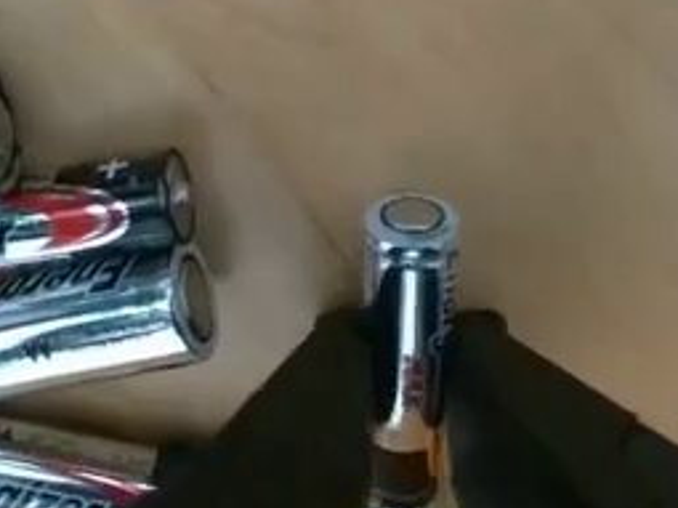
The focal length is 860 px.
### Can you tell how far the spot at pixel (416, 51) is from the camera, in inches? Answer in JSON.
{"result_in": 3.3}

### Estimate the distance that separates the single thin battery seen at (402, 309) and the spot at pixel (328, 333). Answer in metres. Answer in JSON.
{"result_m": 0.009}

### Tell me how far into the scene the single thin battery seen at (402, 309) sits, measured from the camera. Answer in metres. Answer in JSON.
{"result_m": 0.095}

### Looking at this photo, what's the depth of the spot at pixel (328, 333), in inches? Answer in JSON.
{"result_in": 3.7}

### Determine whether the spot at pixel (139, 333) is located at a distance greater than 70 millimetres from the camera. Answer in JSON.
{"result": true}

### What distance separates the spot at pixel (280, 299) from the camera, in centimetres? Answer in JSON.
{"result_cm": 10.1}

